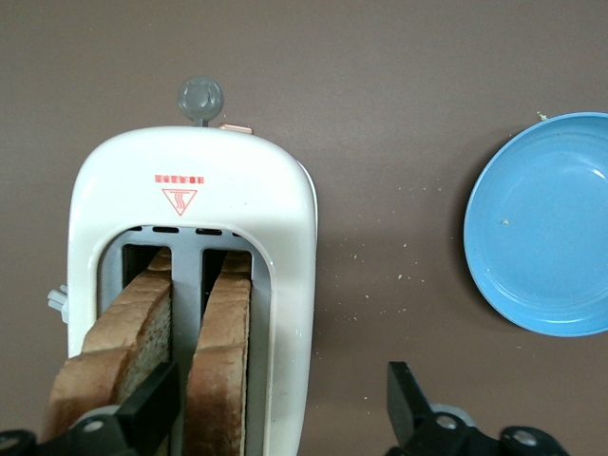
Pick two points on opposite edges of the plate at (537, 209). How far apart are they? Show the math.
True size ≈ 18.5 cm
Edge pixels: (535, 124), (535, 332)
Size in the image = 332 - 124 = 208 px
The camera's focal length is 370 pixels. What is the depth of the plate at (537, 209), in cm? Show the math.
Distance from the camera = focal length · true size / size in the image = 370 · 18.5 / 208 = 32.9 cm
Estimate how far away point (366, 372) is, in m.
0.362
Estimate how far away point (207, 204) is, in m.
0.180
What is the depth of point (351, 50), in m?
0.325
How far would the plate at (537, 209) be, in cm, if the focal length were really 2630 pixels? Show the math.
Distance from the camera = focal length · true size / size in the image = 2630 · 18.5 / 208 = 233.9 cm
